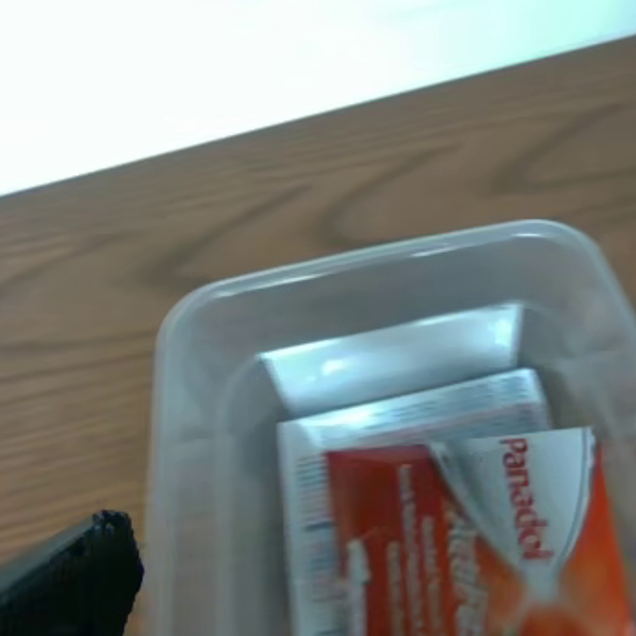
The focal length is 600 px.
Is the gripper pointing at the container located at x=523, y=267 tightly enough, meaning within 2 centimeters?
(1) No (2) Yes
1
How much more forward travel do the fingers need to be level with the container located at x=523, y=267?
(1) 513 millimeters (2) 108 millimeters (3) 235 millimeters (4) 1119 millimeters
2
